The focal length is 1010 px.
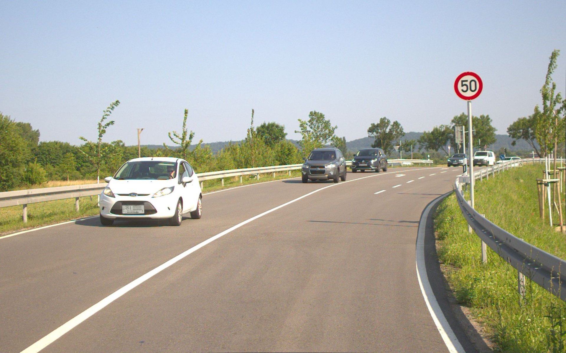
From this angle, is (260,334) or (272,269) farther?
(272,269)

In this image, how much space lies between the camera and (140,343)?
26.8ft

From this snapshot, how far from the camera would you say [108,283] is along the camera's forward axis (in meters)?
11.9

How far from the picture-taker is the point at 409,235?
18.8 m

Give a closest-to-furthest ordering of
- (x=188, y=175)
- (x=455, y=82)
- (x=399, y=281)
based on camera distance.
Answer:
(x=399, y=281) < (x=455, y=82) < (x=188, y=175)

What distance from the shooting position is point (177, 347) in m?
7.93

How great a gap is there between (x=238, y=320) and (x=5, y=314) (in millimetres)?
2169

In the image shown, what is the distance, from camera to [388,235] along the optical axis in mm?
18714

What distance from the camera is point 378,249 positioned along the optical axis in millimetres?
16195

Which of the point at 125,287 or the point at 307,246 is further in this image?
the point at 307,246

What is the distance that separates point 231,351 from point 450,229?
1219 centimetres

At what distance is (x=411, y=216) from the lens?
950 inches

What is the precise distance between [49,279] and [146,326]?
138 inches

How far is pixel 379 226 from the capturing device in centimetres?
2115

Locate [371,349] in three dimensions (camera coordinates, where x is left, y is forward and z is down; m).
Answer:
(-0.71, 7.92, 1.38)

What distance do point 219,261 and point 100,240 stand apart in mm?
3970

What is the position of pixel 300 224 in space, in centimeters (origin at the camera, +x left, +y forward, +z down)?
(-42, 2153, 110)

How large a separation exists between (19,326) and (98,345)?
1.18 meters

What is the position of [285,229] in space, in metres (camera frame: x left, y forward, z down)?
(-0.08, 20.15, 1.11)

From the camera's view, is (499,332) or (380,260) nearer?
(499,332)

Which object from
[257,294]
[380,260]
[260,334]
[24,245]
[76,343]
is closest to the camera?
[76,343]

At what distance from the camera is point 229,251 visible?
51.9ft

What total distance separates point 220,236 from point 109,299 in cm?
784
